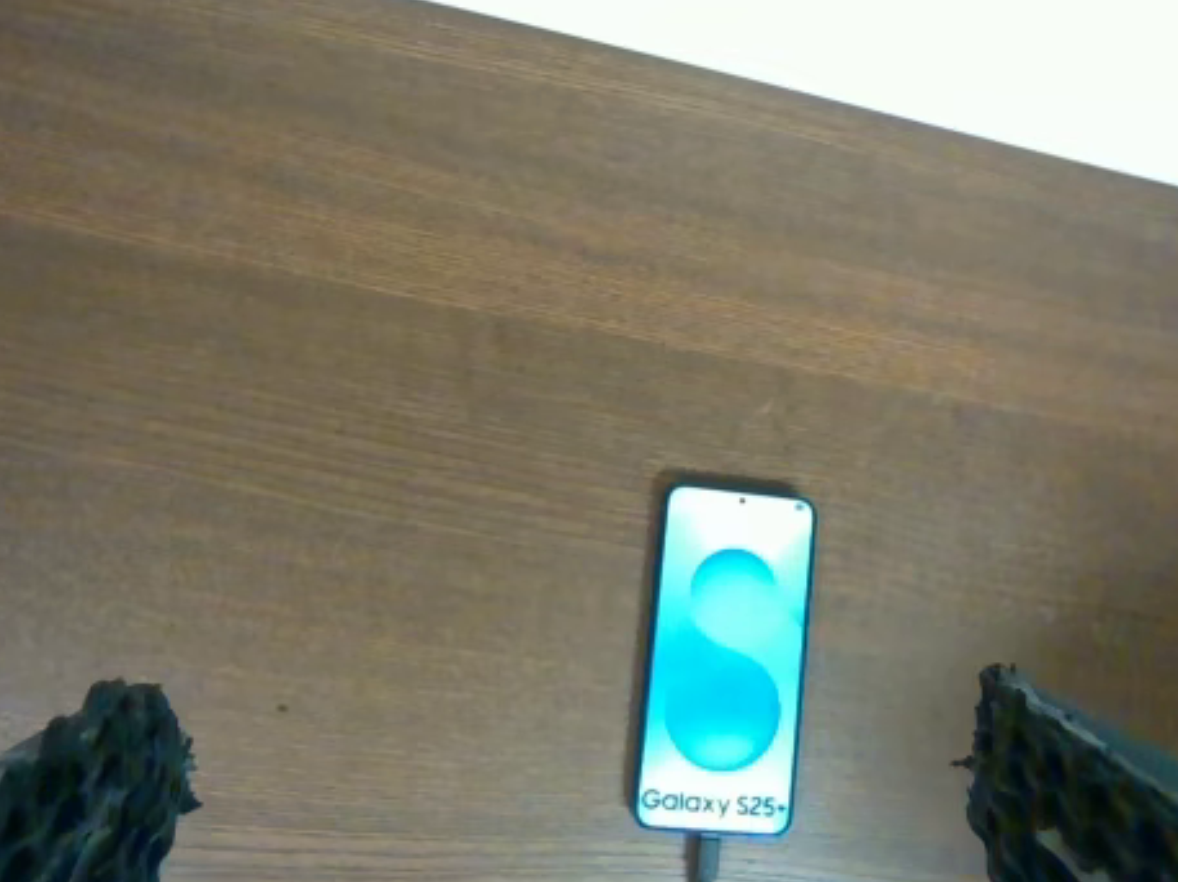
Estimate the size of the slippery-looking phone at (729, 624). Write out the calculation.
True size ≈ 15.9 cm
Edge pixels: (711, 832), (742, 491)
Apparent size = √((742 − 711)² + (832 − 491)²) = 342 px
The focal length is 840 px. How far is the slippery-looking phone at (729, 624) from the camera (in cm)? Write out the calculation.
Depth = focal length × true size / apparent size = 840 × 15.9 / 342 = 39.1 cm
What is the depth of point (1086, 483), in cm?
45.0
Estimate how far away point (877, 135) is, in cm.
45.1
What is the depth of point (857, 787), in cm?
40.8
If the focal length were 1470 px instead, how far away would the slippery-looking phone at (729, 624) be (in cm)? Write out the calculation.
Depth = focal length × true size / apparent size = 1470 × 15.9 / 342 = 68.3 cm
